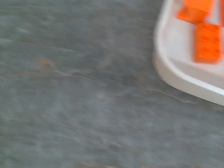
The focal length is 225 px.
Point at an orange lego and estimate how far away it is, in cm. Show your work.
Position in the image: (208, 42)
Edge pixels: (208, 63), (209, 23)
Apparent size = sqrt((209 - 208)**2 + (63 - 23)**2) = 40 px
True size ~ 5.1 cm
Distance = focal length * true size / apparent size = 225 * 5.1 / 40 = 28.7 cm
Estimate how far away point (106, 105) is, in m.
0.274
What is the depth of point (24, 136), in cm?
25.6
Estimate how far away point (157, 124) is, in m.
0.277
